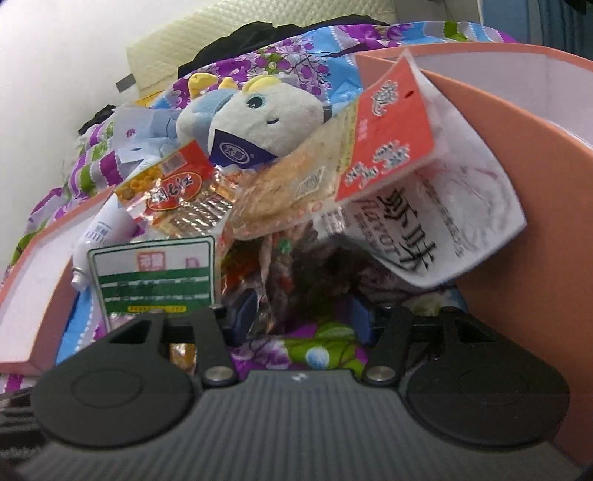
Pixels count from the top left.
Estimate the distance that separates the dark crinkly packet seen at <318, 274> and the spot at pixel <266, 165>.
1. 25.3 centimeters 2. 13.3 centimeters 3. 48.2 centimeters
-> 2.
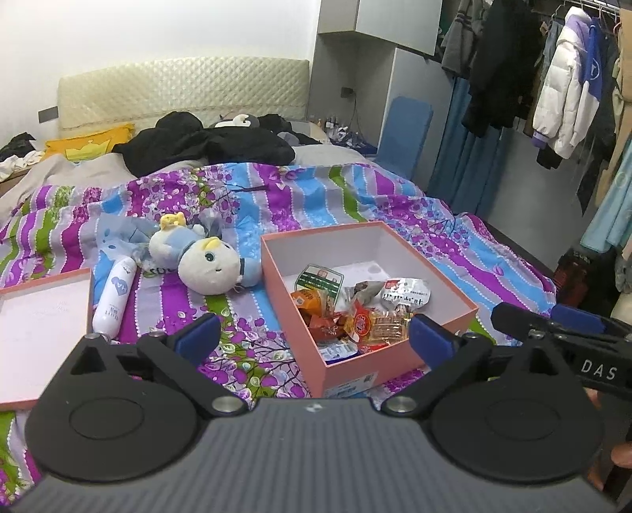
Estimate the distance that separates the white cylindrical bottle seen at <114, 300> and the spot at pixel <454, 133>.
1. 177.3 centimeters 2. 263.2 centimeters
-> 2.
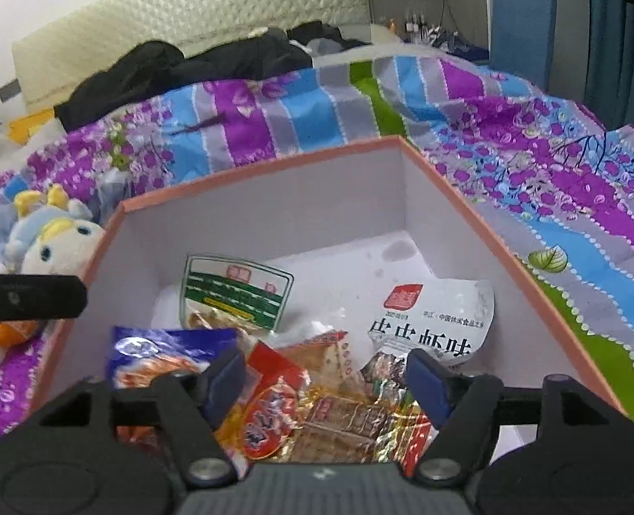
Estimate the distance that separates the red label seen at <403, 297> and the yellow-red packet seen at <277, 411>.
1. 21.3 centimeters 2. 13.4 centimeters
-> 2.
